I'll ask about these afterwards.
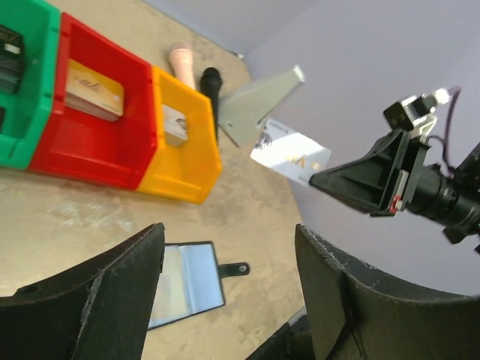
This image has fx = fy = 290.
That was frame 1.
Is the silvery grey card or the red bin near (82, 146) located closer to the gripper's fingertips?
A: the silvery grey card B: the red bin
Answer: A
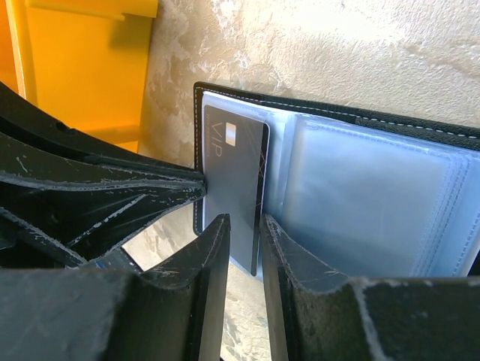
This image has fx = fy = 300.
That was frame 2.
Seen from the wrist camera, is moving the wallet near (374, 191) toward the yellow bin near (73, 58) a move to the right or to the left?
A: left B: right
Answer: A
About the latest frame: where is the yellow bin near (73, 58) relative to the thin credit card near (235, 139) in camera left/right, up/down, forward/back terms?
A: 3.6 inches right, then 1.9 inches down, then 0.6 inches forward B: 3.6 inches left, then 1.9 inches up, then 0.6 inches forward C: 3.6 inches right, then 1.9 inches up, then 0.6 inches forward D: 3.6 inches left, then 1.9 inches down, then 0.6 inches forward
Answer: B
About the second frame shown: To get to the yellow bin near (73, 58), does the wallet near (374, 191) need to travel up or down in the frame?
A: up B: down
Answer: A
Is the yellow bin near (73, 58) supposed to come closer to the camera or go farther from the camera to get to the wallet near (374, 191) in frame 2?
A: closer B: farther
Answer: A
